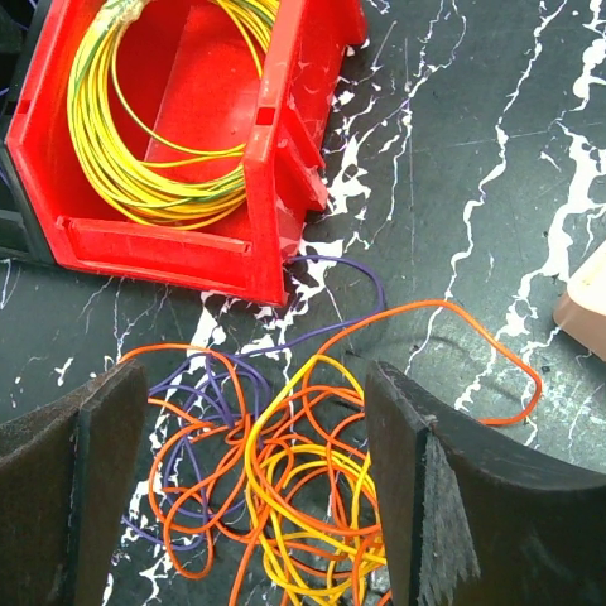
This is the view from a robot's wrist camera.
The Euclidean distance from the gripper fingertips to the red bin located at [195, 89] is 0.206 m.
